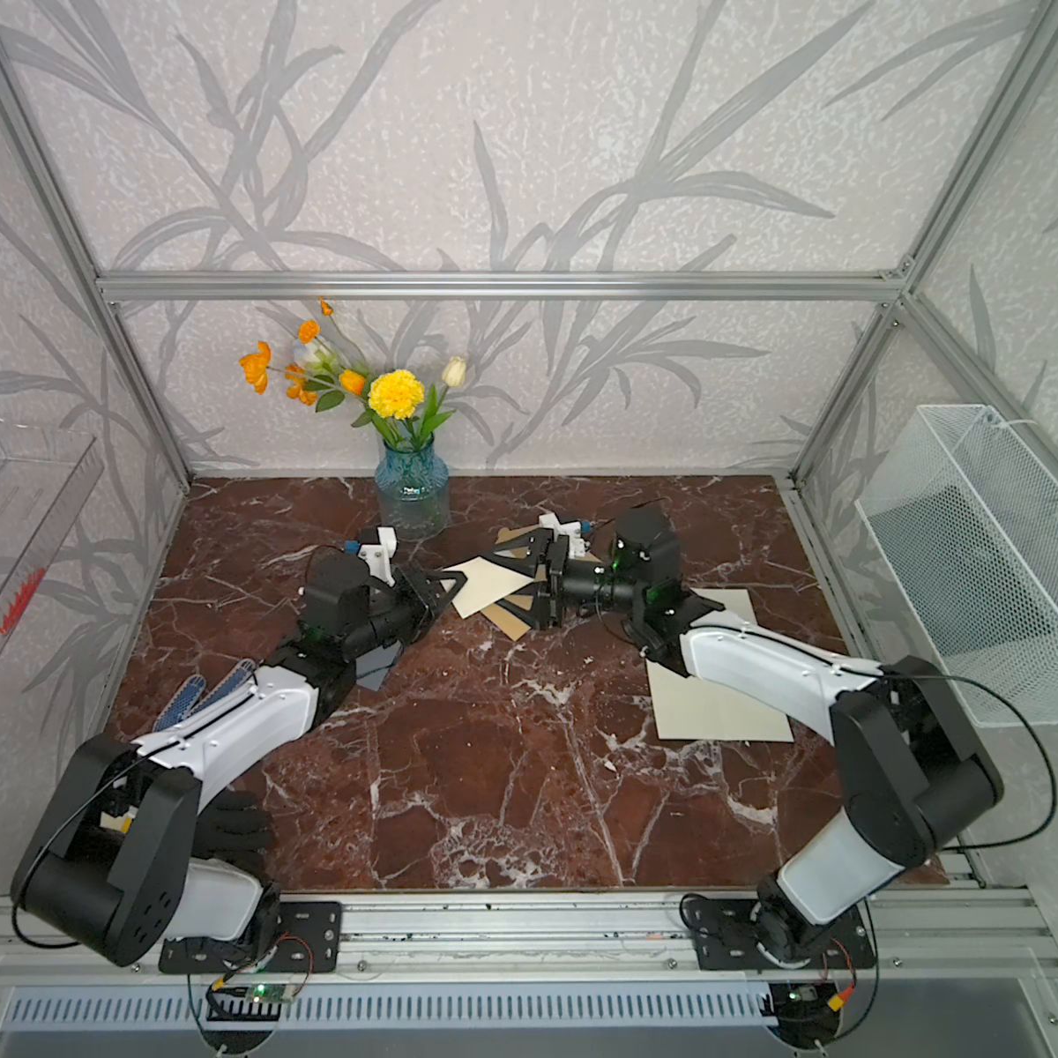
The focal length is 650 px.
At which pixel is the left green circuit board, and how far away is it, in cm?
(286, 990), 71.4 cm
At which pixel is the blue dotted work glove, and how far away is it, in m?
(192, 687), 0.950 m
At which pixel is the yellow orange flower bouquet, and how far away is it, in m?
(396, 402), 0.892 m
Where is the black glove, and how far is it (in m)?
(234, 828), 0.822 m
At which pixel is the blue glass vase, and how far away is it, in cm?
(413, 487), 105.4 cm
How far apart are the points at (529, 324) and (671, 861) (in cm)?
79.4
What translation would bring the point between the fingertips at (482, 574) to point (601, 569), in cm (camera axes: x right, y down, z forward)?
13.4, -1.0, -5.2
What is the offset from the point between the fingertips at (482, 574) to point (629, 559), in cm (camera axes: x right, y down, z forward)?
15.2, -2.3, -10.9
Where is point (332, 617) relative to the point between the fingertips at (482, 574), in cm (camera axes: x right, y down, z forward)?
-15.4, 3.3, -14.3
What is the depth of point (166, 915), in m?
0.46
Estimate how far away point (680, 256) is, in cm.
95.3
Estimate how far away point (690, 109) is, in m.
0.81
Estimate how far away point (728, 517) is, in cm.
117.6
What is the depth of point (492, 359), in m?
1.09
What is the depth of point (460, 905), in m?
0.78
